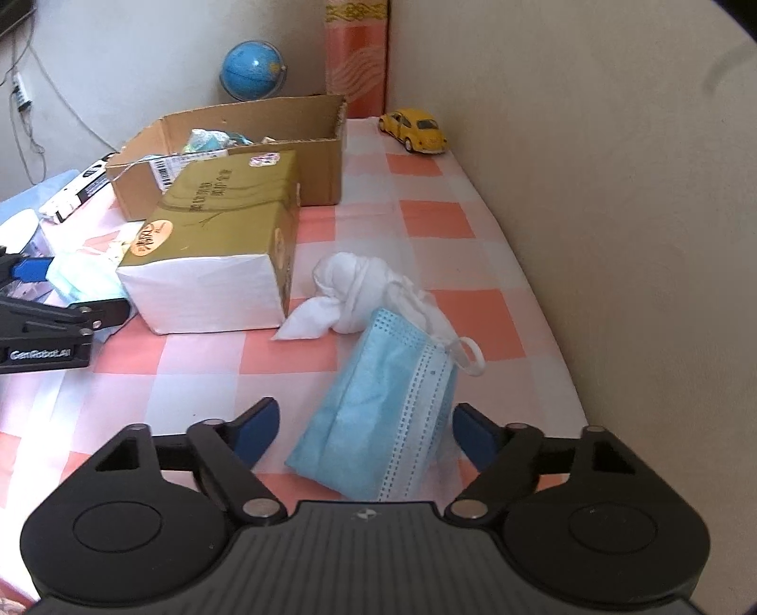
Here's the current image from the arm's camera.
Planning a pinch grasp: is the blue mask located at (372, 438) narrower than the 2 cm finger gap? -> No
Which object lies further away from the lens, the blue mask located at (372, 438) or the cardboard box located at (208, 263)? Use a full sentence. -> Ranking the blue mask located at (372, 438) and the cardboard box located at (208, 263) by depth, the farther comes out as the cardboard box.
